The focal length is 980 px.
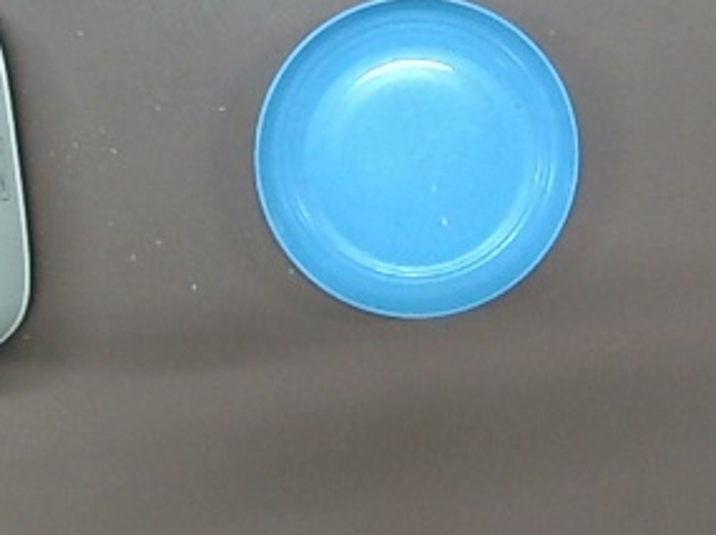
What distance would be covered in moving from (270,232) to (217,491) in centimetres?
17.8

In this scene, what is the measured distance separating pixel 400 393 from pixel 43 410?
0.232 metres

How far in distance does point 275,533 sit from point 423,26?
0.348 metres

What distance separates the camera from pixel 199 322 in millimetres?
637

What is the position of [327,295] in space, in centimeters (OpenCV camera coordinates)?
(-1.9, 1.7, 63.4)

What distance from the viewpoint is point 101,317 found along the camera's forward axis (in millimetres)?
636

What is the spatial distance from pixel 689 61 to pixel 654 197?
8.9 centimetres

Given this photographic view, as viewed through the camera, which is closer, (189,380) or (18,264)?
(18,264)

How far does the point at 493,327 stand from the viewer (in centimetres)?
63.9

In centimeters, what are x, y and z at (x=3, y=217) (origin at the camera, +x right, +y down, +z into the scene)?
(-20.7, -3.0, 57.6)

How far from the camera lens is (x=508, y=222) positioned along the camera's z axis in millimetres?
615

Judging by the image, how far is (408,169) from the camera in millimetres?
611

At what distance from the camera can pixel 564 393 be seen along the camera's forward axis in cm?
64.8

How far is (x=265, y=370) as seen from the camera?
64.3 centimetres

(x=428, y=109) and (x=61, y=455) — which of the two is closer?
(x=428, y=109)

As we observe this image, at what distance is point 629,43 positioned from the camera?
0.603 m

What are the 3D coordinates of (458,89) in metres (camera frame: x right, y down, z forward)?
(0.063, -0.112, 0.600)

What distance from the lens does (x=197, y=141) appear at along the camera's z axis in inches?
24.15

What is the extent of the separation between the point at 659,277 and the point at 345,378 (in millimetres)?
216

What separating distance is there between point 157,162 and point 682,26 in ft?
1.126
